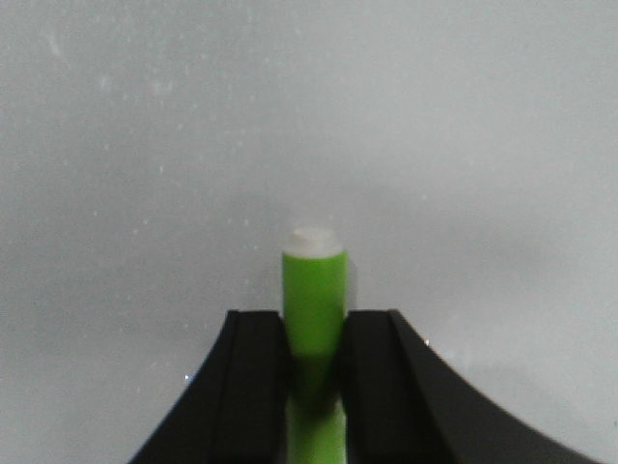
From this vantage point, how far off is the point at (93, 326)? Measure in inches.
5.1

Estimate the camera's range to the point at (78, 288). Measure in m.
0.129

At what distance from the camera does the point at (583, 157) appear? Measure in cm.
12.7

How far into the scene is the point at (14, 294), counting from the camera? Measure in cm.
12.9

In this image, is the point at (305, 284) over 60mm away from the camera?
yep

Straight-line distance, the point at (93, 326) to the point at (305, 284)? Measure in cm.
6.5

